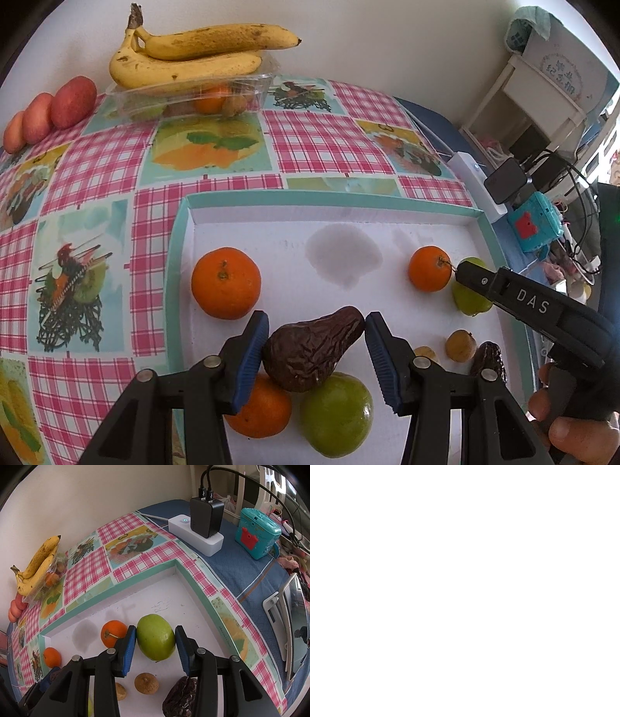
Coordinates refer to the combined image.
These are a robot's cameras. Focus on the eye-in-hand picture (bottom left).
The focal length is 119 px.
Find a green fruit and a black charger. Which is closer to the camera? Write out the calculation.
Green fruit: at (156, 636), depth ≈ 10.5 cm
Black charger: at (206, 517), depth ≈ 13.3 cm
Depths: 10.5 < 13.3
Closer: green fruit
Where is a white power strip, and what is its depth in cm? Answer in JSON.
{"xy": [196, 536], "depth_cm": 17.7}
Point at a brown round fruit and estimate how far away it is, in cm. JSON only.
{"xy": [147, 683], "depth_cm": 10.0}
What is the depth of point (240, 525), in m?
0.15
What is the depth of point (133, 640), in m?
0.10
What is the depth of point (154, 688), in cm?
9.8
